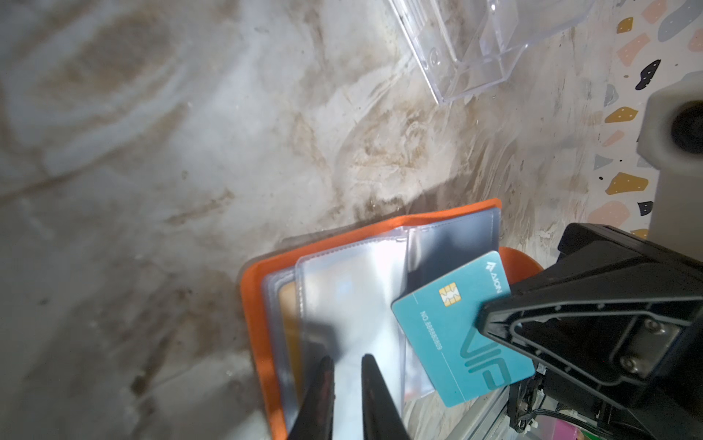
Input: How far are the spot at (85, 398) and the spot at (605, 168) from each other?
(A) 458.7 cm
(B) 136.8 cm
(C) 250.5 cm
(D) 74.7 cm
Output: (D) 74.7 cm
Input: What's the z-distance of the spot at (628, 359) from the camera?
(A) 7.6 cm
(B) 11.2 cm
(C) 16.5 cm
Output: (B) 11.2 cm
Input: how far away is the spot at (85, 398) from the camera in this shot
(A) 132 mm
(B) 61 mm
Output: (B) 61 mm
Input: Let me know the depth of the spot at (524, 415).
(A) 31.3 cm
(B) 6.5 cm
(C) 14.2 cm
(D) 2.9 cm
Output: (A) 31.3 cm
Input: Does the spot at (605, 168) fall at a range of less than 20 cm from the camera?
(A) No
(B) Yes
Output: (A) No
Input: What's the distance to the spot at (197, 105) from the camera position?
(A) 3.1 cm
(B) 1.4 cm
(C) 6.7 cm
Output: (C) 6.7 cm
